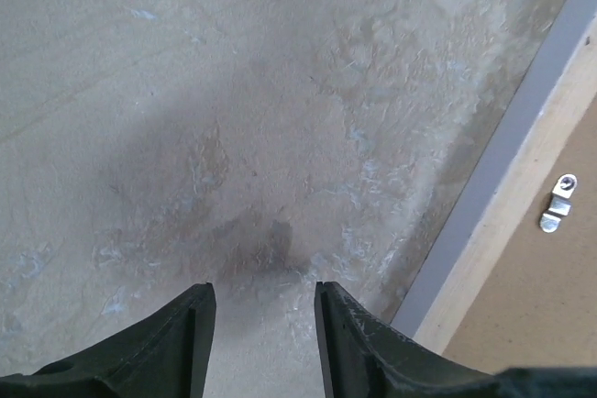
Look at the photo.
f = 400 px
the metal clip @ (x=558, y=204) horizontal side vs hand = right
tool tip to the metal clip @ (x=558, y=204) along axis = 34 mm
